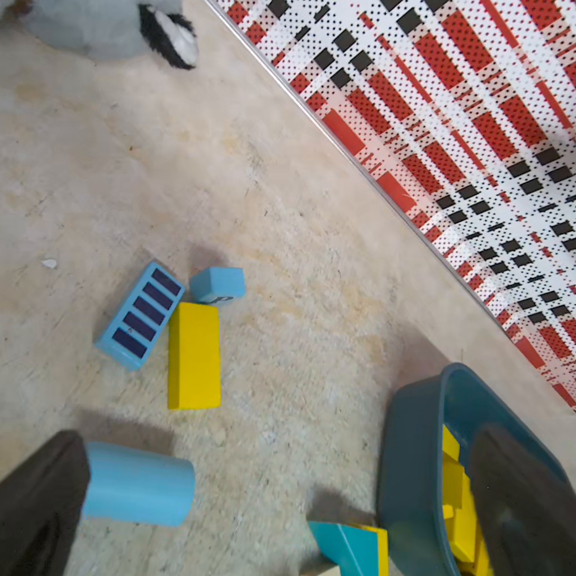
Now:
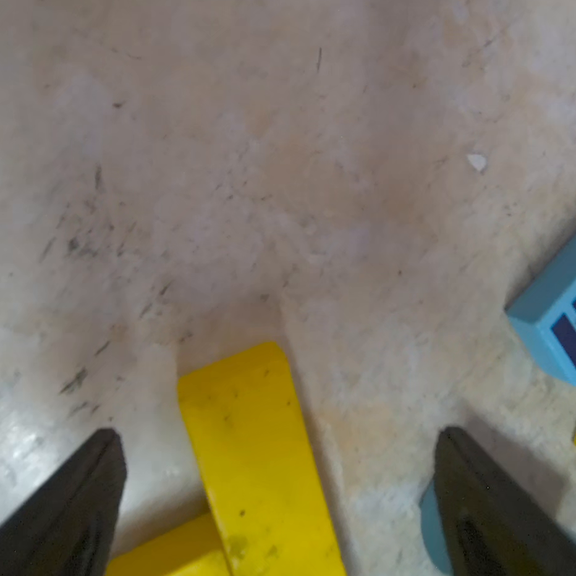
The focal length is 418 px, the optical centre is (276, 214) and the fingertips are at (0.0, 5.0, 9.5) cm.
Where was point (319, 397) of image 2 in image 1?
out of view
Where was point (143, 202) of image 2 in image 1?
out of view
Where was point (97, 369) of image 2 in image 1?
out of view
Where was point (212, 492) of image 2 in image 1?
out of view
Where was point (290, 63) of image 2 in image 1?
out of view
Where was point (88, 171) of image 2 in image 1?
out of view
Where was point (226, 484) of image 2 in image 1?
out of view
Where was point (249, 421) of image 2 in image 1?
out of view
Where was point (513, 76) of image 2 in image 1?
[63, 215]
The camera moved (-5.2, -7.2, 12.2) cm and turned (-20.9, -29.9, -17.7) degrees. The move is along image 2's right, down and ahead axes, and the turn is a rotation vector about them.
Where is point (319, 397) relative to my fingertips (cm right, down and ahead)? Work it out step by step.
Match in image 1: out of view, so can't triangulate
Depth ≈ 13.0 cm
Right of the camera ≈ 1.3 cm
Down from the camera ≈ 5.3 cm
Offset = (right, down, depth) - fingertips = (1.3, 5.3, 13.0) - (0.0, 5.0, 9.5) = (1.3, 0.3, 3.5) cm
Would closing now pinch that exact spot? no
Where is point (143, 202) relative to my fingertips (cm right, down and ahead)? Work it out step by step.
Match in image 1: out of view, so can't triangulate
Depth ≈ 11.3 cm
Right of the camera = (x - centre x) × depth / focal length = (143 - 276) × 11.3 / 418 = -3.6 cm
Down from the camera = (y - centre y) × depth / focal length = (202 - 214) × 11.3 / 418 = -0.3 cm
Offset = (right, down, depth) - fingertips = (-3.6, -0.3, 11.3) - (0.0, 5.0, 9.5) = (-3.6, -5.3, 1.8) cm
Would closing now pinch that exact spot? no
